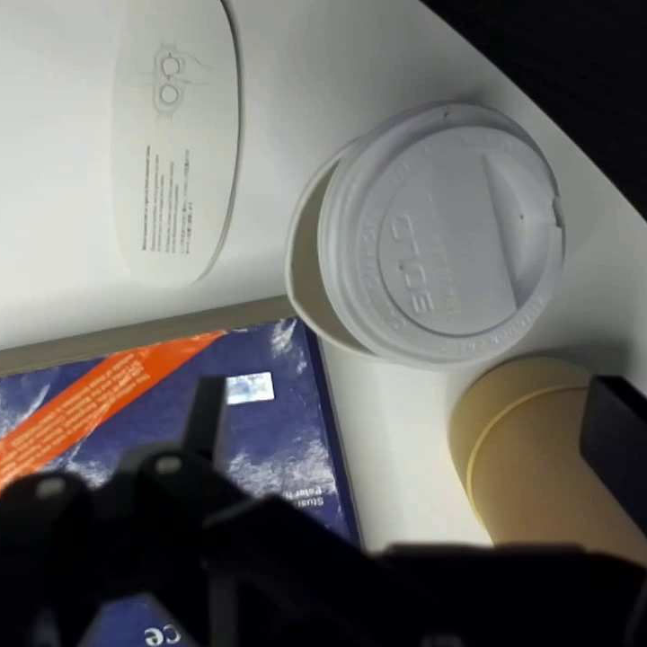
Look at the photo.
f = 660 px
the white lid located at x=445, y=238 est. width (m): 0.084
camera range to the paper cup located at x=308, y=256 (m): 0.234
